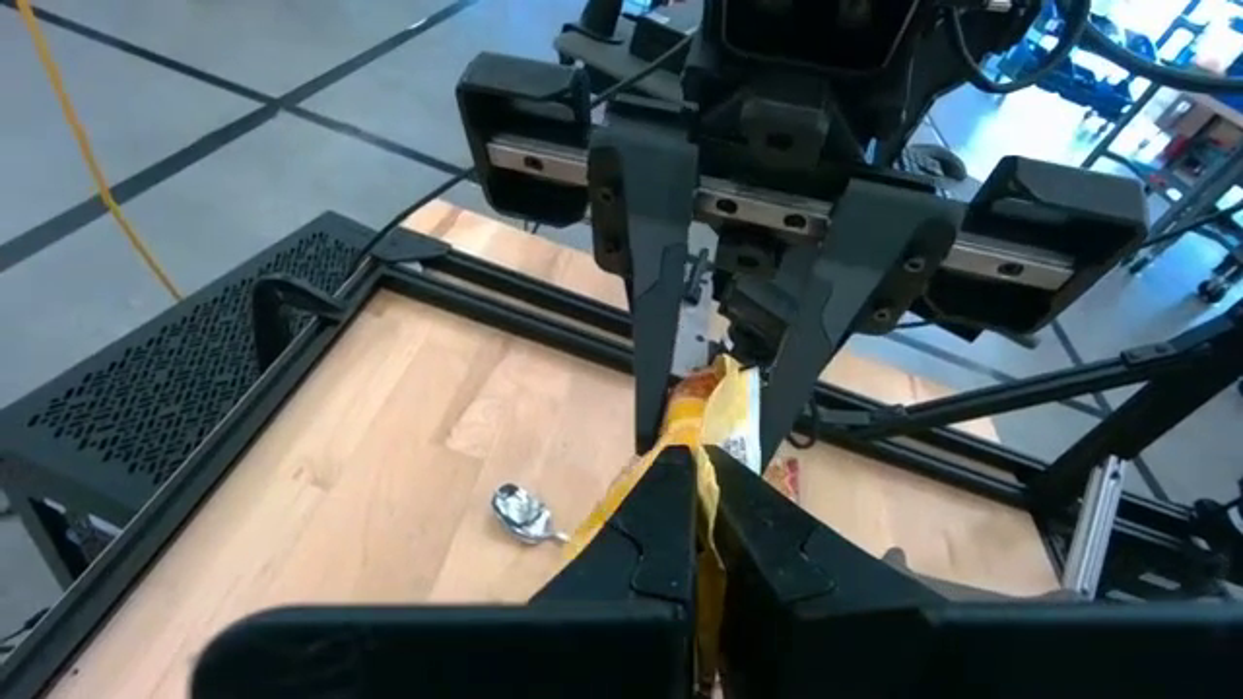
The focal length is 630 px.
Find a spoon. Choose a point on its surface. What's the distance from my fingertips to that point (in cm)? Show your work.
Where the fingertips would meet: pixel (684, 466), depth: about 11.0 cm
Spoon: pixel (525, 513), depth: about 46.3 cm
Ahead = object depth - fingertip depth = 46.3 - 11.0 = 35.3 cm
Right of the fingertips: about -8.4 cm
Down from the fingertips: about 9.7 cm
Total distance = sqrt(ahead^2 + right^2 + down^2) = sqrt(35.3^2 + (-8.4)^2 + 9.7^2) = 37.6 cm
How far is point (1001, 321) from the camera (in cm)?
20.1
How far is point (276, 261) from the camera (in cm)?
98.1
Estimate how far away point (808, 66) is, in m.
0.173
